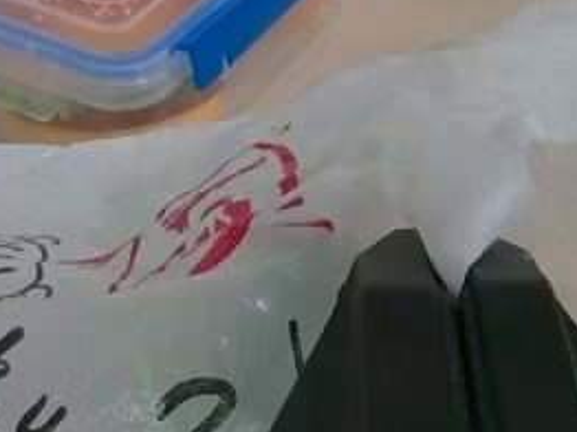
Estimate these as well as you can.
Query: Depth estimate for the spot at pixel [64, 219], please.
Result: Approx. 15 centimetres.
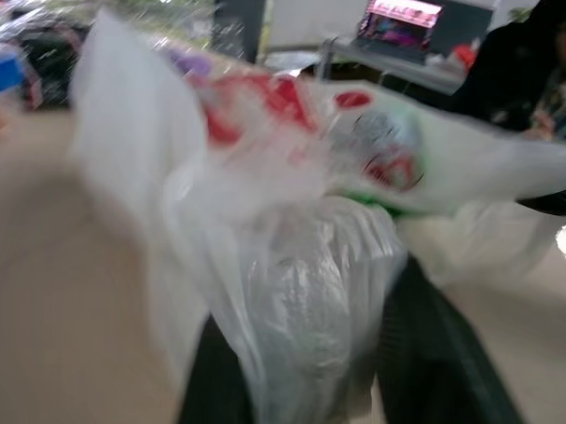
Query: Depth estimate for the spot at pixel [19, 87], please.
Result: Approx. 34 centimetres.
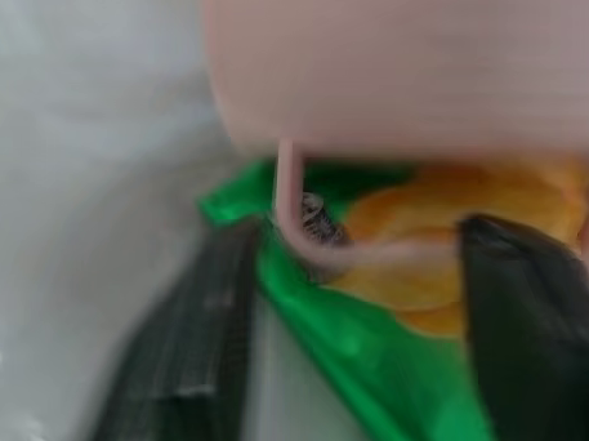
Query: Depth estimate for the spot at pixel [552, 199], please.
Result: Approx. 11 centimetres.
